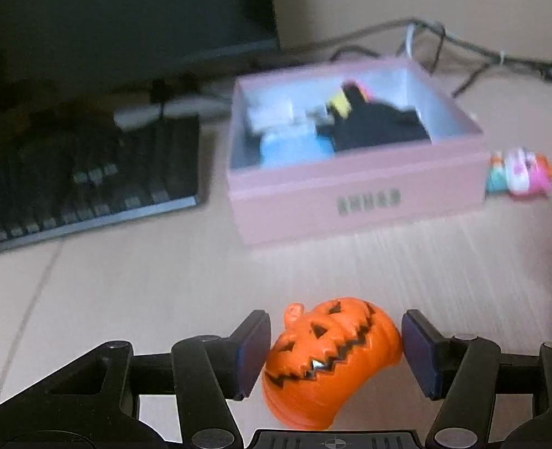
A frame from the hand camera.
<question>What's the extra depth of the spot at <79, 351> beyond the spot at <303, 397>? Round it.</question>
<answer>6 inches</answer>
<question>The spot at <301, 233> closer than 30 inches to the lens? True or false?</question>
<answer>True</answer>
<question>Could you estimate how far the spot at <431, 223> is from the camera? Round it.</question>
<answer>12 inches</answer>
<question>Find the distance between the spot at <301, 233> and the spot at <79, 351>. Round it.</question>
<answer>8 inches</answer>
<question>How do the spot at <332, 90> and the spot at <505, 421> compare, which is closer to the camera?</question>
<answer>The spot at <505, 421></answer>
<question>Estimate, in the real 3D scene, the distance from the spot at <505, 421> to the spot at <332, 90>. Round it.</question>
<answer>14 inches</answer>
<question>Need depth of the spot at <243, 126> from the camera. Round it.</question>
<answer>15 inches</answer>
